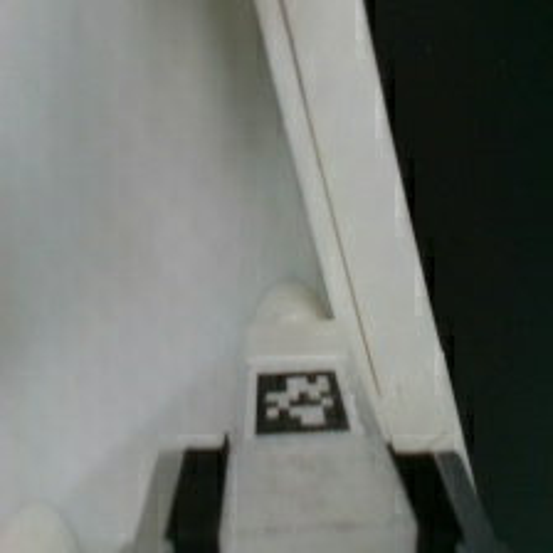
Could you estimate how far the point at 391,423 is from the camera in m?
0.13

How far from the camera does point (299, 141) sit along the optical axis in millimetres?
119

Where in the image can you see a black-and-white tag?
(302, 403)

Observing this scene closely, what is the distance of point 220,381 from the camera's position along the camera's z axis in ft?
0.51

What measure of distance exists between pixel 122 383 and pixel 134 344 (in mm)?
11

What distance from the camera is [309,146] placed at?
119mm

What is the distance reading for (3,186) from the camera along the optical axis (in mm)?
145

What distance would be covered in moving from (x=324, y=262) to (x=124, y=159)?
0.08 meters

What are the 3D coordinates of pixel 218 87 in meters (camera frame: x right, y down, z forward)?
(-0.022, -0.038, 0.142)

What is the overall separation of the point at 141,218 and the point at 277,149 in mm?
53

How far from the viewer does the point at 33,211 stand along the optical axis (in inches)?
5.77

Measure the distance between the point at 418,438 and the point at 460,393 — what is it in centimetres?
3.9

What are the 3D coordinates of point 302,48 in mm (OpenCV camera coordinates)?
(6, -37, 115)

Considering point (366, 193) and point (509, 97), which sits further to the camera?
point (509, 97)

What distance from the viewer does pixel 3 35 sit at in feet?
0.45

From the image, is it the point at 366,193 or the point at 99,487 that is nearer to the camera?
the point at 366,193

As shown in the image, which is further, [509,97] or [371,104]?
[509,97]

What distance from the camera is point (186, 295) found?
152mm
